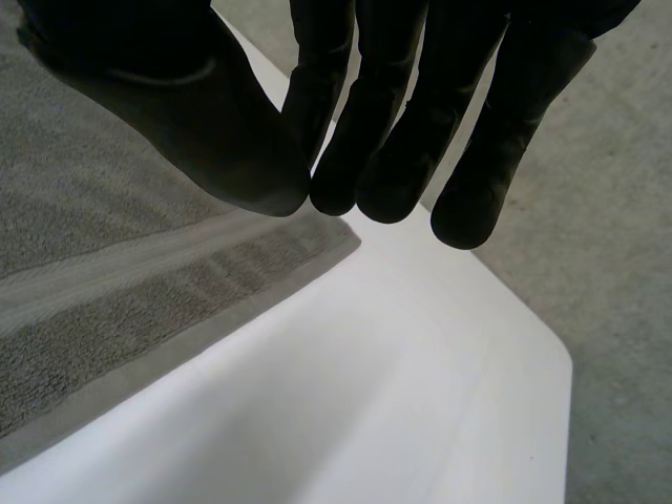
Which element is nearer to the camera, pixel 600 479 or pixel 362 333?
pixel 362 333

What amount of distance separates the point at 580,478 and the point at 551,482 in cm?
39.6

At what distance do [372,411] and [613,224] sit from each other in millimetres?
484

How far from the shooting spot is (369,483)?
29.7 cm

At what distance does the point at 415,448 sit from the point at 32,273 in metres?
0.313

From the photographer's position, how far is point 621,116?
0.560m

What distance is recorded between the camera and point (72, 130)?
0.357m

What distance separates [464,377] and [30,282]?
1.319 ft

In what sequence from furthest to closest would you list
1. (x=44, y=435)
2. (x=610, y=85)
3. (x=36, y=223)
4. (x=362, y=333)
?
(x=610, y=85) → (x=362, y=333) → (x=36, y=223) → (x=44, y=435)

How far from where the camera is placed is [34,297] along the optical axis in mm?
254

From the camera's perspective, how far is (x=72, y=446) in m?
0.216

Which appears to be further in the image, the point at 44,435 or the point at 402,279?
the point at 402,279

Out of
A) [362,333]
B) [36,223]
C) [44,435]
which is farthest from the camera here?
[362,333]

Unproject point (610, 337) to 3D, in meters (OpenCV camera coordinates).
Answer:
(0.432, 0.138, 0.636)

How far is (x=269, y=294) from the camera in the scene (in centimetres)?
36.5

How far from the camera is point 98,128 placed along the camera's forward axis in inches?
14.74

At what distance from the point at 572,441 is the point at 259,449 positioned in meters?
0.668

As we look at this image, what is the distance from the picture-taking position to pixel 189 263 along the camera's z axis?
1.112 ft

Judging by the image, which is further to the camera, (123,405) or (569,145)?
(569,145)

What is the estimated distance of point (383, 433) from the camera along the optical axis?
13.18 inches

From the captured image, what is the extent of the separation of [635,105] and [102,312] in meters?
0.667

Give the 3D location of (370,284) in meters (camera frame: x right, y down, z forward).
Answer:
(0.042, 0.039, 0.461)

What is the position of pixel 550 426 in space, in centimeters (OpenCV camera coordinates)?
(25.9, 21.1, 48.6)
